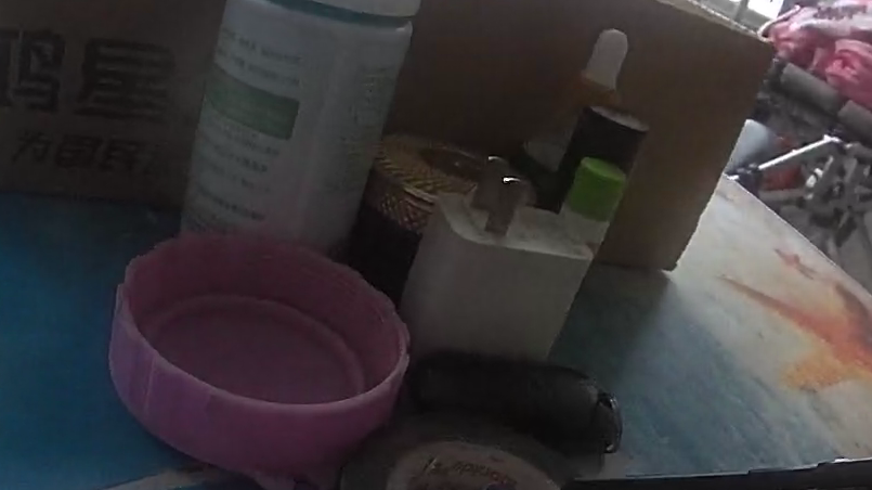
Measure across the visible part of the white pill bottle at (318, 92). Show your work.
Real span ≈ 4.8 cm
Opposite edges: (212, 64), (388, 111)
Span in the image = √((388 - 212)² + (111 - 64)²) = 182 px
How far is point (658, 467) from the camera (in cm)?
22.1
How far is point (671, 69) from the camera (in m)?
0.279
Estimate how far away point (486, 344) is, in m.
0.217
